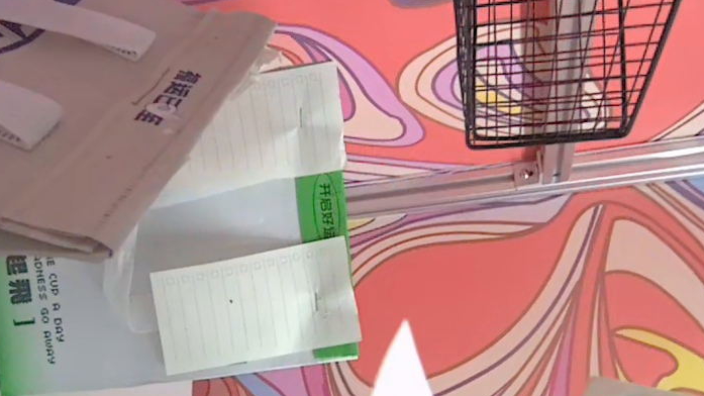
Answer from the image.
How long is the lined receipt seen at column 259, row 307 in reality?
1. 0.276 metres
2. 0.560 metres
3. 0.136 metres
3
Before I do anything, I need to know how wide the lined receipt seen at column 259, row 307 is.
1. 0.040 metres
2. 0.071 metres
2
